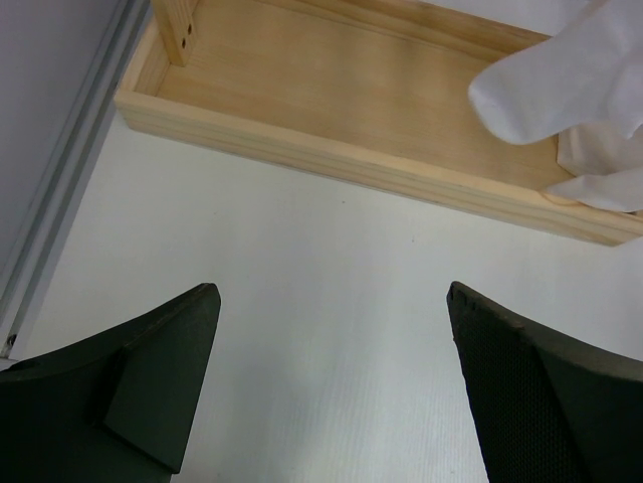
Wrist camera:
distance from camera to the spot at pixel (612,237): 43.1cm.
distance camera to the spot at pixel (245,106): 45.1cm.
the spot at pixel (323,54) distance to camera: 48.6cm.
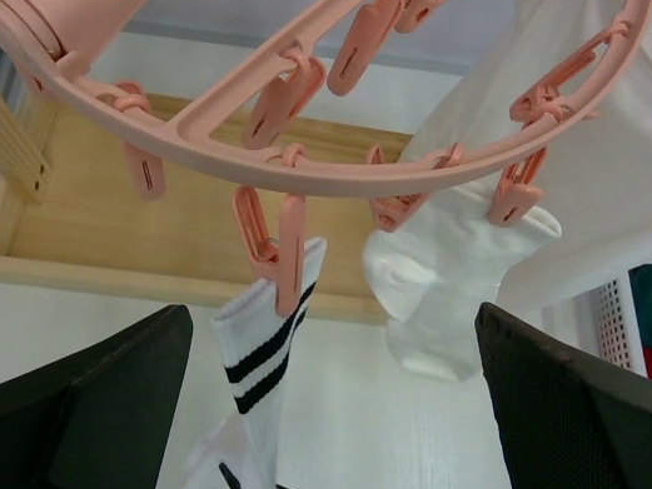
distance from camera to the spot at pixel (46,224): 54.8cm.
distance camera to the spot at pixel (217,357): 53.3cm.
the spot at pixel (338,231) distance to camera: 60.7cm.
